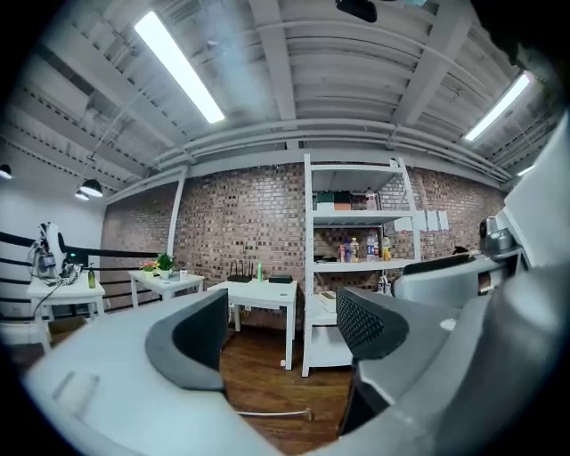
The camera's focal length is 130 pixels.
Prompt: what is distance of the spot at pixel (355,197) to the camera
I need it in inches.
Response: 66.0

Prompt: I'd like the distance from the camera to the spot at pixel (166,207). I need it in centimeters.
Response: 208.8

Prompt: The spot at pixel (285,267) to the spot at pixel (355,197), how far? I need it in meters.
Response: 1.309

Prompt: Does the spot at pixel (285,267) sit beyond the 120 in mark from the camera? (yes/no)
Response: no

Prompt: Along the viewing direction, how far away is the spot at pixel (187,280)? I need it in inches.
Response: 48.3

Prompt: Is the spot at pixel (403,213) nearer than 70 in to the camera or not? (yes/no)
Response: yes

